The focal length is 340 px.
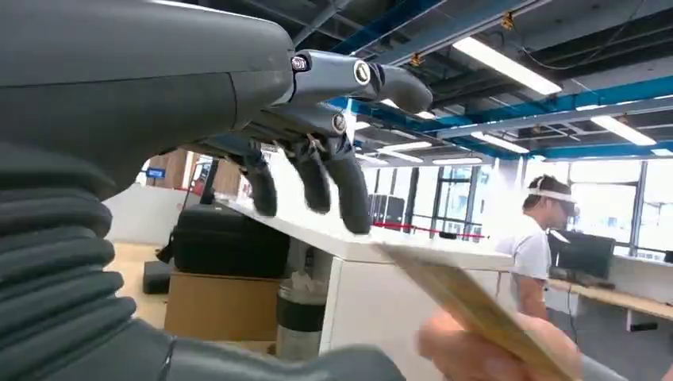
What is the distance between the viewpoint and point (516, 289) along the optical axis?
4.186ft

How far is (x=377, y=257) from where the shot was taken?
10.88 inches

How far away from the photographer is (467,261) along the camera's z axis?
316mm

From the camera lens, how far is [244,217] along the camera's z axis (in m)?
0.637

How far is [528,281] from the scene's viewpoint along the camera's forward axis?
1.264m

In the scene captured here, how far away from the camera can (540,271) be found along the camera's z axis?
127.1 cm

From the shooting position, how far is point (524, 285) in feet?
4.149

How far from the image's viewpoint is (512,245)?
1.313 meters
